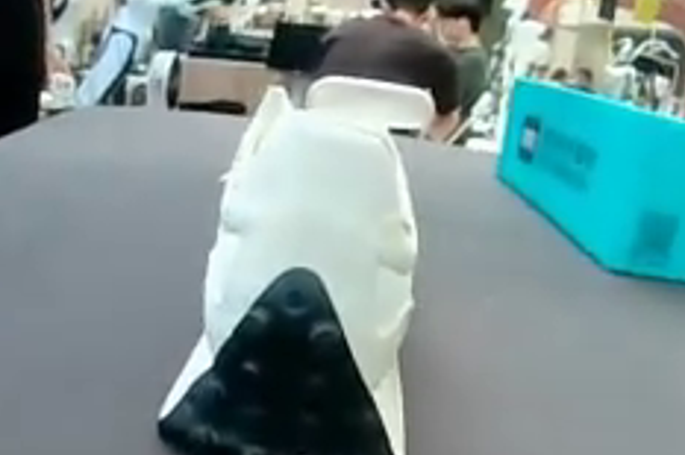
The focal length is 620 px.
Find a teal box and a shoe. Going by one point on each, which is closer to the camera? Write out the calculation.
Teal box: pixel (665, 198), depth ≈ 47.0 cm
Shoe: pixel (286, 394), depth ≈ 19.2 cm
Compare the depths: 19.2 < 47.0
Closer: shoe
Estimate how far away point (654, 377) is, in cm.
33.0
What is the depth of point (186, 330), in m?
0.303
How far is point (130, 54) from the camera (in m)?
2.971
